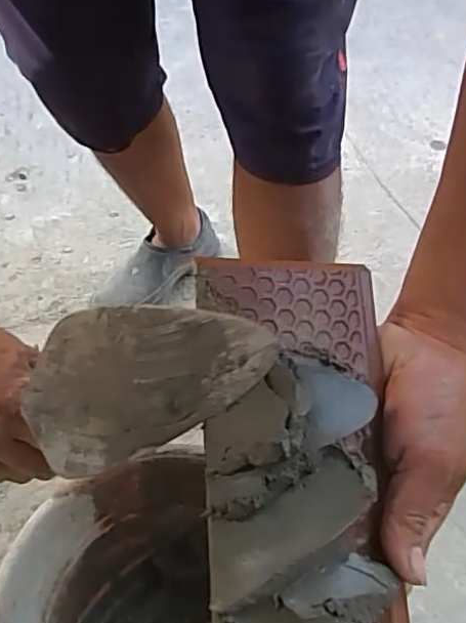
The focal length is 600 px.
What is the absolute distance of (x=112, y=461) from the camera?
29.1cm

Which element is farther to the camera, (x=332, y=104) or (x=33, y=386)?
(x=332, y=104)

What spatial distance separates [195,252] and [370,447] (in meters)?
0.753

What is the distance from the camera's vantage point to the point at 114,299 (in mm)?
945

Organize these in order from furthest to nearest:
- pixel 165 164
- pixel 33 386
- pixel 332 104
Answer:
pixel 165 164 → pixel 332 104 → pixel 33 386

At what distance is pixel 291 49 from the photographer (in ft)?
1.708

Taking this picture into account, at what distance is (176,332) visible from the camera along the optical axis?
283mm

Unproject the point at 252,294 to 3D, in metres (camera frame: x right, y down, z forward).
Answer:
(0.010, -0.007, 0.286)

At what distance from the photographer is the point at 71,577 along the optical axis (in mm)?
556

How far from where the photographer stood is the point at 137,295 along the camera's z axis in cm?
95.2

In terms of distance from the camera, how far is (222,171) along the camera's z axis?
4.259 ft

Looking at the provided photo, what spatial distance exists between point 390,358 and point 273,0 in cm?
35.2

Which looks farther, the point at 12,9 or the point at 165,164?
the point at 165,164

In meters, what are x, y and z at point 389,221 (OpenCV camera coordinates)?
(0.296, -0.165, 1.128)

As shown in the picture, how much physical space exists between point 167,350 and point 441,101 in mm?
1280

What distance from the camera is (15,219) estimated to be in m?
1.145

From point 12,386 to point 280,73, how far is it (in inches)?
13.91

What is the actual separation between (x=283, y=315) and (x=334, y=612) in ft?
0.432

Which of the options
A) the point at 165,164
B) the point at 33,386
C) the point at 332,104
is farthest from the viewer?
the point at 165,164

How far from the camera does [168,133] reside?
0.803 meters

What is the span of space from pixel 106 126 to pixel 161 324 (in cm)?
42.9

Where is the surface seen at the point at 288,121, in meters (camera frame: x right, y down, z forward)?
(0.051, -0.169, 0.554)
